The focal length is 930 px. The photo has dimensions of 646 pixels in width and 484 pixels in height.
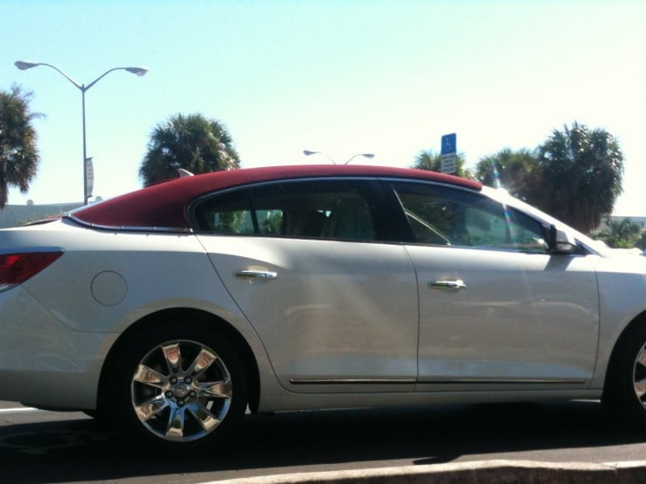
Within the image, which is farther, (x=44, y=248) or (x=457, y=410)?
(x=457, y=410)

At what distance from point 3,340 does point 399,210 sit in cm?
225

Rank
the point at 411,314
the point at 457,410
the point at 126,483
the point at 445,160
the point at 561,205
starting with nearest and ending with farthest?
the point at 126,483 < the point at 411,314 < the point at 457,410 < the point at 445,160 < the point at 561,205

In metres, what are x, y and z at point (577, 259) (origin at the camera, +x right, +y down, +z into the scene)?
(1.53, 0.10, 5.57)

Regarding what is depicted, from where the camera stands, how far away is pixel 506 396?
5338mm

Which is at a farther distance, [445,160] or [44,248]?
[445,160]

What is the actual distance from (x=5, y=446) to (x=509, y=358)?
113 inches

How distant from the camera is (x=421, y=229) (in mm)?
5360

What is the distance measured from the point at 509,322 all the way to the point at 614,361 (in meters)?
0.80

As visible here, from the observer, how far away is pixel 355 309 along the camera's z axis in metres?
4.99

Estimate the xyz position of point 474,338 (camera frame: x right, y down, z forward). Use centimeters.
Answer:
(85, 54, 522)

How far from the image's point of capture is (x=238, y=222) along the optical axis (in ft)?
16.7

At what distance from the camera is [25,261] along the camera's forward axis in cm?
461

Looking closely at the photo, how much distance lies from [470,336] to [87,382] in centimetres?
208

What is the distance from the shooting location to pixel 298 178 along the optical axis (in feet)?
17.3

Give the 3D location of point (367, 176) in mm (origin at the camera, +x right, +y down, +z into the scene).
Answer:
(257, -382, 5399)

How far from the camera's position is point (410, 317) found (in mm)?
5084

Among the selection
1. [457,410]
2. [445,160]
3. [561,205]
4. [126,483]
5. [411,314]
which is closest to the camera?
[126,483]

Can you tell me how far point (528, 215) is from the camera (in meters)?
5.65

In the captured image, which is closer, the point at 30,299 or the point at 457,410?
the point at 30,299

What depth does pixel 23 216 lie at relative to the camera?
5637cm

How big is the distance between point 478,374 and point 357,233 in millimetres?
1046

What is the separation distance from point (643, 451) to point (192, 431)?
2.46 m
